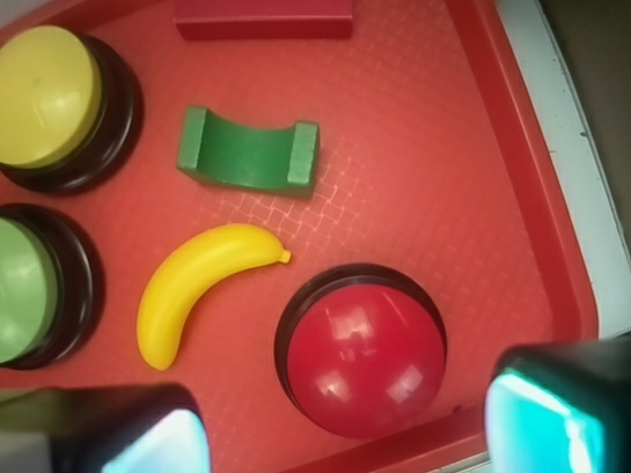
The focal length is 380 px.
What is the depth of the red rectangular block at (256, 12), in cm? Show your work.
Physical size: about 9.0 cm
Opposite edges: (175, 12), (351, 12)
Size in the image = 351 - 175 = 176 px
Distance from the camera = focal length * physical size / size in the image = 380 * 9.0 / 176 = 19.4 cm
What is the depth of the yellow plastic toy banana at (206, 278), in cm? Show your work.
Physical size: about 8.0 cm
Opposite edges: (138, 338), (262, 229)
Size in the image = sqrt((262 - 138)^2 + (338 - 229)^2) = 165 px
Distance from the camera = focal length * physical size / size in the image = 380 * 8.0 / 165 = 18.4 cm
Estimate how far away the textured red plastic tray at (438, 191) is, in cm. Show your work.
Physical size: about 25.2 cm
Opposite edges: (103, 261), (582, 261)
Size in the image = 582 - 103 = 479 px
Distance from the camera = focal length * physical size / size in the image = 380 * 25.2 / 479 = 20.0 cm
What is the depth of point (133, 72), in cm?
19.6
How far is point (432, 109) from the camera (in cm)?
20.6
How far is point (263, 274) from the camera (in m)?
0.201
